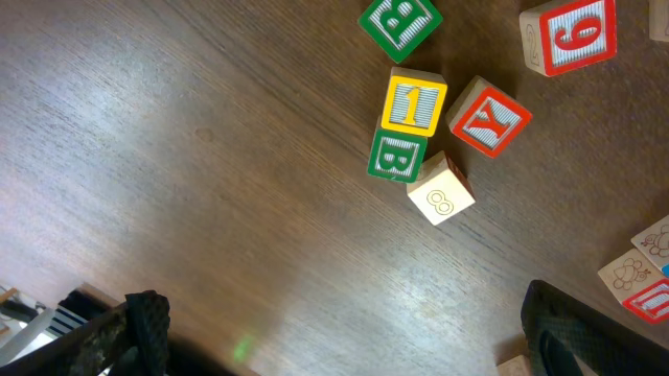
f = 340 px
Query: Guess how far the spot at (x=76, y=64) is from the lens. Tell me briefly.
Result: Approximately 24.1 cm.
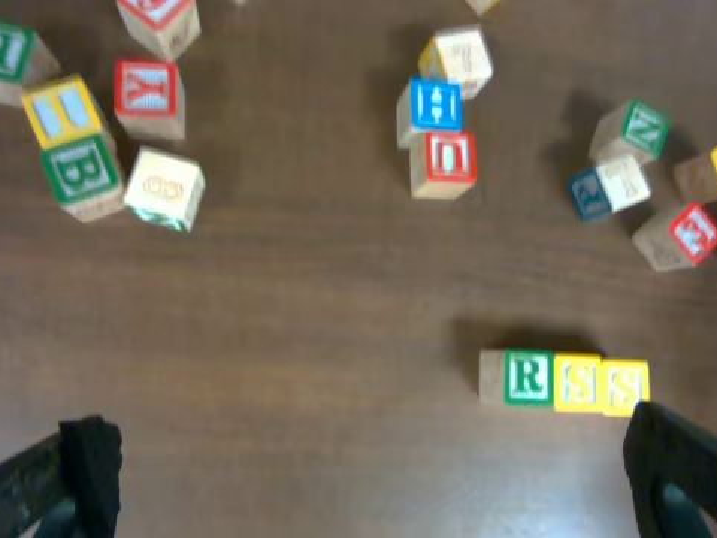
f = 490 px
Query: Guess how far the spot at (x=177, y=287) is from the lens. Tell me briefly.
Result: Approximately 26.7 cm.
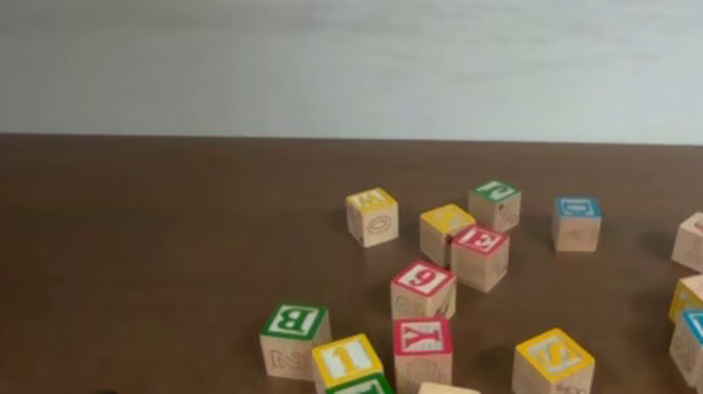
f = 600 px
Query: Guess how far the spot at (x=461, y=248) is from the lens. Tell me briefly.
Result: Approximately 39.5 cm.
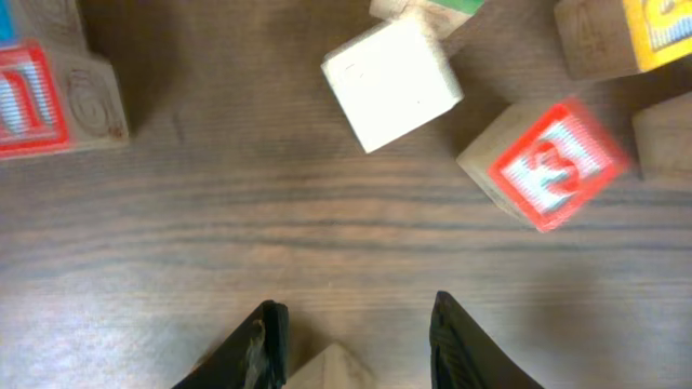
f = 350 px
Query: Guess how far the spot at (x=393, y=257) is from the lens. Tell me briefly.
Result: Approximately 14.7 cm.
